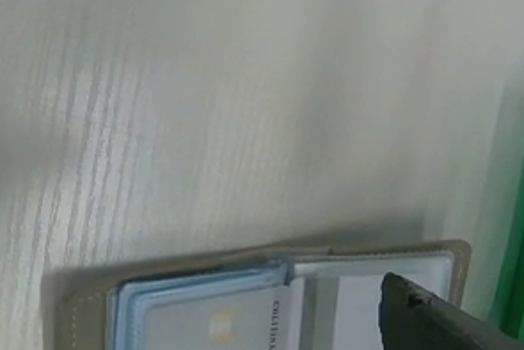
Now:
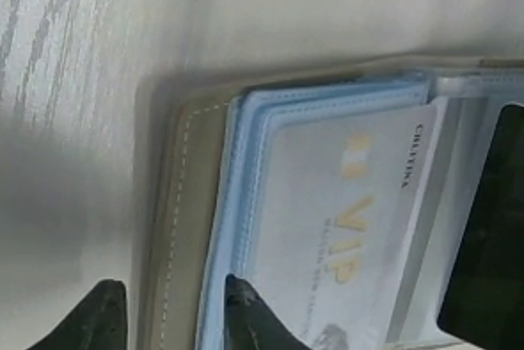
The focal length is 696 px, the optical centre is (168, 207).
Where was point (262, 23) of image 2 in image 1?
[134, 234]
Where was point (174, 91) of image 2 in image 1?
[67, 284]
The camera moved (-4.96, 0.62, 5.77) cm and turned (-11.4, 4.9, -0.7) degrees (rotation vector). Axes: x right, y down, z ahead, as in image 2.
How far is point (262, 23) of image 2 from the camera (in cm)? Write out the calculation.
In image 1: (134, 234)
Lens distortion: small
Corrected for the turn = (134, 234) rotated by (11.4, -4.9, 0.7) degrees = (73, 93)
Shift in x = 73 - 262 = -189 px
Pixels from centre = 73 - 168 = -95 px
Depth = (focal length * move right - pixels from centre * move ahead) / shift = (696 * (-4.96) - (-95) * 5.77) / (-189) = (-3452.16 - (-548.15)) / (-189) = -2904.01 / (-189) = 15.4 cm
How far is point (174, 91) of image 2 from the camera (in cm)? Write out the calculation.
In image 1: (67, 284)
Lens distortion: small
Corrected for the turn = (67, 284) rotated by (11.4, -4.9, 0.7) degrees = (5, 143)
Shift in x = 5 - 174 = -169 px
Pixels from centre = 5 - 168 = -163 px
Depth = (focal length * move right - pixels from centre * move ahead) / shift = (696 * (-4.96) - (-163) * 5.77) / (-169) = (-3452.16 - (-940.51)) / (-169) = -2511.65 / (-169) = 14.9 cm
